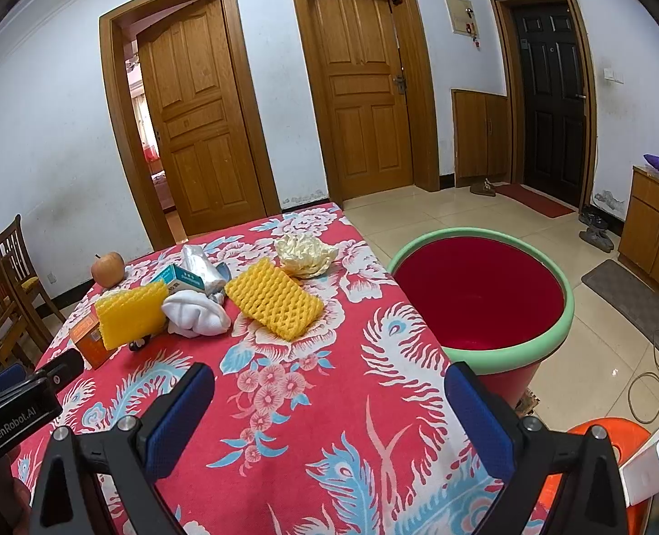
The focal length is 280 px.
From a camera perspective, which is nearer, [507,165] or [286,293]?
[286,293]

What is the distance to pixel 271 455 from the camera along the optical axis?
0.146 metres

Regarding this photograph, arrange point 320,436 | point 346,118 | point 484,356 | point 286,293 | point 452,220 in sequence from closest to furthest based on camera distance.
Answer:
1. point 320,436
2. point 484,356
3. point 286,293
4. point 452,220
5. point 346,118

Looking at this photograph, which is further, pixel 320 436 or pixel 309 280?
pixel 309 280

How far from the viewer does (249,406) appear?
0.596ft

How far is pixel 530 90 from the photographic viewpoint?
1.685 m

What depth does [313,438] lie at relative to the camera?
0.154 metres

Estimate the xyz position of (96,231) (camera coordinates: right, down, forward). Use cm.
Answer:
(-169.9, -29.5, 150.6)

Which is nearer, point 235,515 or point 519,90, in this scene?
point 235,515

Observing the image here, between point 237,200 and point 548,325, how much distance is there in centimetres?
211.7

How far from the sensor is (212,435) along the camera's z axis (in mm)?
161

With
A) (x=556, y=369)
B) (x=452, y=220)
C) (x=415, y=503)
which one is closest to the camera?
(x=415, y=503)

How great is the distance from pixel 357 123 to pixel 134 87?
124.48 inches

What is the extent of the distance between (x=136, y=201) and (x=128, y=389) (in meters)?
1.837

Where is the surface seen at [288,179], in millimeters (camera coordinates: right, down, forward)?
(-279, -607, 1836)

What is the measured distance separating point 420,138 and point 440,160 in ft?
0.813

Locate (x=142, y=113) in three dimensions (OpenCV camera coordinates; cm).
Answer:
(-234.1, -198.7, 254.6)

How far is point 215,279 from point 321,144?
1.723m

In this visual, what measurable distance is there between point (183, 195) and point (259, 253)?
2051mm

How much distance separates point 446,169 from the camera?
2160 mm

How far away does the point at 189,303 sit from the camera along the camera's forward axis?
0.760 ft

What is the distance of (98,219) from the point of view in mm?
1477

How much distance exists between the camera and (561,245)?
123.7 centimetres
